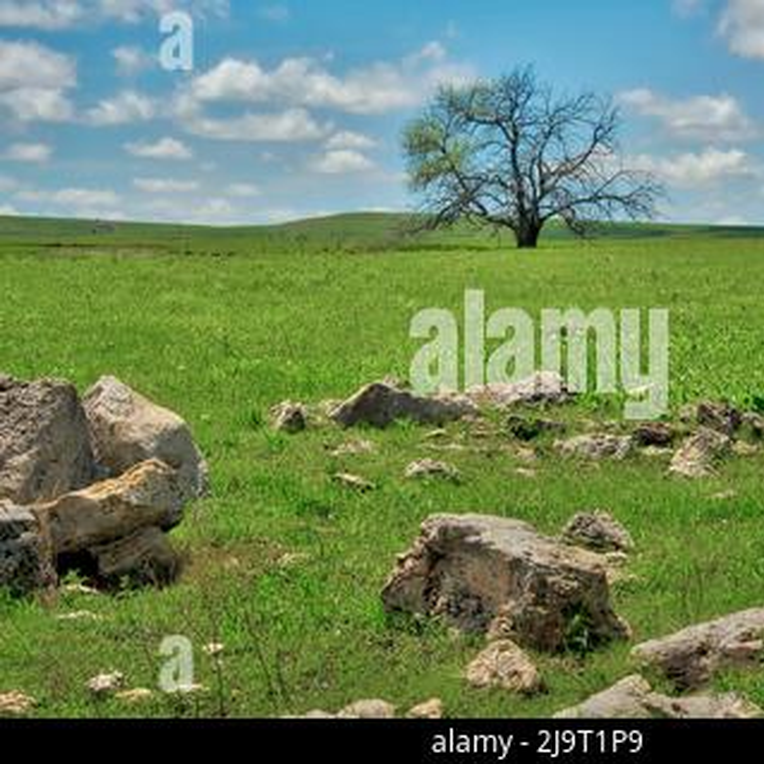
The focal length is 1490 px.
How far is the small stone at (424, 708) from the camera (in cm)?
1016.4
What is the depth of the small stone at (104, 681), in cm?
1107.0
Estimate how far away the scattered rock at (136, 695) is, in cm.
1080.5
